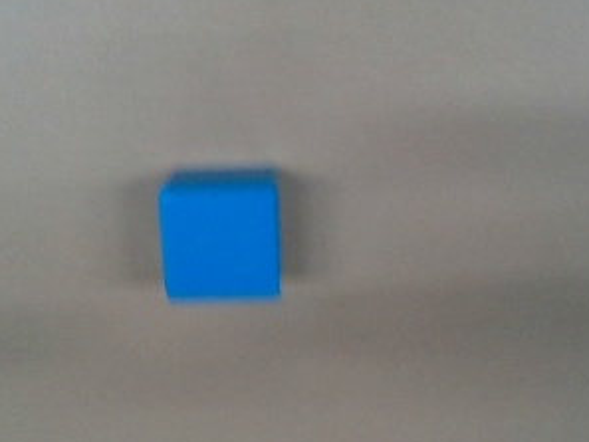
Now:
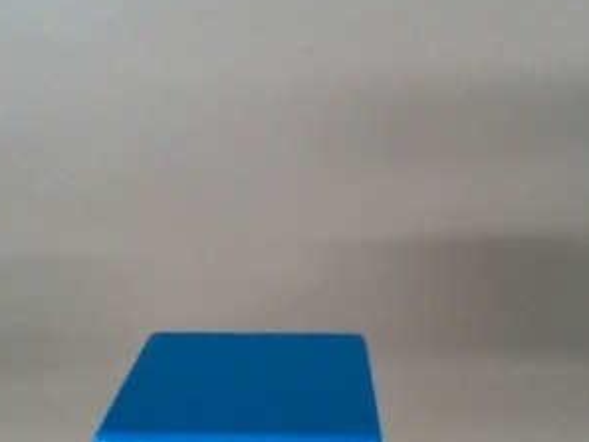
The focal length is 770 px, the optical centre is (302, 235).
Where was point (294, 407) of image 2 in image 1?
moved
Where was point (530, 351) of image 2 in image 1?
[36, 355]
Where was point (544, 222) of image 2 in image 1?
[31, 238]
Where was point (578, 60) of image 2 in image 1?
[40, 94]
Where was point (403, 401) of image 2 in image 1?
out of view
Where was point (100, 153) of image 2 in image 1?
out of view
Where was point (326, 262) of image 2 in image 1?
out of view
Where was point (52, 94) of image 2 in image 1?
out of view
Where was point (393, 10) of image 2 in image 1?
out of view
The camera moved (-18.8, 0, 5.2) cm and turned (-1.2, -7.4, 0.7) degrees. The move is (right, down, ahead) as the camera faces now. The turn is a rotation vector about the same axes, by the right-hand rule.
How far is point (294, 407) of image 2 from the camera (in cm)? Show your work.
In image 1: it moved, so can't triangulate
Depth ~ 14.5 cm
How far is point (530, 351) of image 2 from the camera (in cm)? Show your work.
In image 1: (36, 355)
Lens distortion: small
With the camera's turn undone = (36, 355) rotated by (1.2, 7.4, -0.7) degrees = (145, 337)
Disparity in x = 145 - 530 = -385 px
Pixels from centre = 145 - 302 = -157 px
Depth = (focal length * move right - pixels from centre * move ahead) / disparity = (770 * (-18.8) - (-157) * 5.2) / (-385) = (-14476 - (-816.4)) / (-385) = -13659.6 / (-385) = 35.5 cm
